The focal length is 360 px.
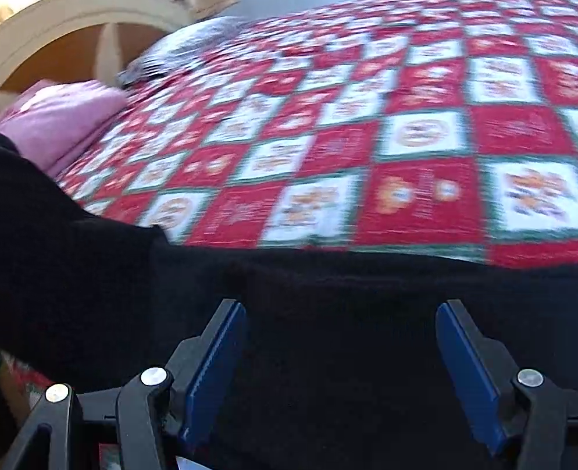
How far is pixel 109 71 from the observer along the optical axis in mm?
1262

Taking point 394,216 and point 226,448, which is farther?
point 394,216

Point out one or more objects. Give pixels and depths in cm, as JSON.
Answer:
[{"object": "pants", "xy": [347, 334], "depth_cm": 18.1}]

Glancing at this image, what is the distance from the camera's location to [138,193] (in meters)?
0.451

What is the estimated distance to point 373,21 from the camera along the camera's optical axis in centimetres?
74.8

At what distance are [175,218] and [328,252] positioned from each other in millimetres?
202

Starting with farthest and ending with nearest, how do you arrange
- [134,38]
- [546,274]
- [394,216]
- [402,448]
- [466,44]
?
1. [134,38]
2. [466,44]
3. [394,216]
4. [546,274]
5. [402,448]

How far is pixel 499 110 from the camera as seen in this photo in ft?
0.993

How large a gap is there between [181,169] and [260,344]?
0.320 meters

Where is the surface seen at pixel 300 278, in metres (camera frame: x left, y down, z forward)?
(-0.007, 0.028, 0.225)

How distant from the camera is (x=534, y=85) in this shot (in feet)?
1.042

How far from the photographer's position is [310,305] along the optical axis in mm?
208

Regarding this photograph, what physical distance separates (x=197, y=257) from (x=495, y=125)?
11.50 inches

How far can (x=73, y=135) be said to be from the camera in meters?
0.782

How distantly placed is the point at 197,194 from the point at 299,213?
0.472ft

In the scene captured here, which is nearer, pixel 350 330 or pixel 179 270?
pixel 350 330

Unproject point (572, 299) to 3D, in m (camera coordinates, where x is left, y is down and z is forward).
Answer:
(-0.143, 0.037, 0.140)

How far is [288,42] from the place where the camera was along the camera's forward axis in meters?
0.847
